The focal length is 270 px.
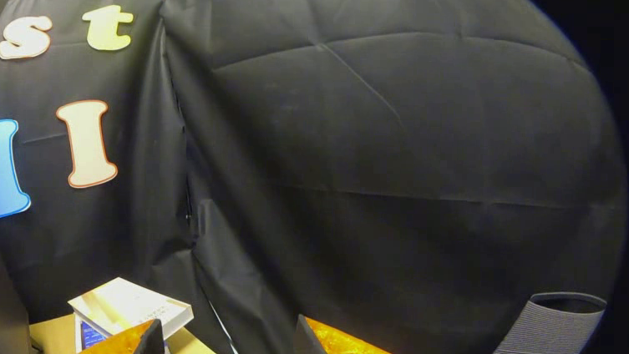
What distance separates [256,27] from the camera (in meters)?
0.585

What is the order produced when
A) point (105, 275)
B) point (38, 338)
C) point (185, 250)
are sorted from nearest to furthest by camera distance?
point (38, 338)
point (105, 275)
point (185, 250)

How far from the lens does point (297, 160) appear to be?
59.8cm

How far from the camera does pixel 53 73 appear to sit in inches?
17.09

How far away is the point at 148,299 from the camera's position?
0.402 metres

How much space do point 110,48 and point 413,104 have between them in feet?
3.016

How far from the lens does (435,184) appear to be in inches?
18.98

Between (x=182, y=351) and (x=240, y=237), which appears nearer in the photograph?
(x=182, y=351)

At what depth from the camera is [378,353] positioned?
9.4 cm

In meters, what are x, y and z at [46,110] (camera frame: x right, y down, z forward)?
(-0.694, -0.260, 0.425)

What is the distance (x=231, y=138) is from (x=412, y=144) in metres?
0.459

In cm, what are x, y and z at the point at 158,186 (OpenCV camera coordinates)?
(-49.7, 2.5, 74.2)

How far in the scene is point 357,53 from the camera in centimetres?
50.5

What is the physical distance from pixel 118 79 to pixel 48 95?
0.838ft

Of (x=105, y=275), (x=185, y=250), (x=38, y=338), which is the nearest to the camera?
(x=38, y=338)

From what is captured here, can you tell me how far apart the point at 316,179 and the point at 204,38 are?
58.6 centimetres

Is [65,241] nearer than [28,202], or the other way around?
[28,202]

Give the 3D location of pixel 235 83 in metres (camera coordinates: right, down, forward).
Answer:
(-0.183, -0.283, 0.630)

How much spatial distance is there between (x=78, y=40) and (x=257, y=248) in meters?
0.982

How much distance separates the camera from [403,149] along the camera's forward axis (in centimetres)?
49.9

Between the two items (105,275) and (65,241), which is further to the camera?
(105,275)

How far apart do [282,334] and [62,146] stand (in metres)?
0.948

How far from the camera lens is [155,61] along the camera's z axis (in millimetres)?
766
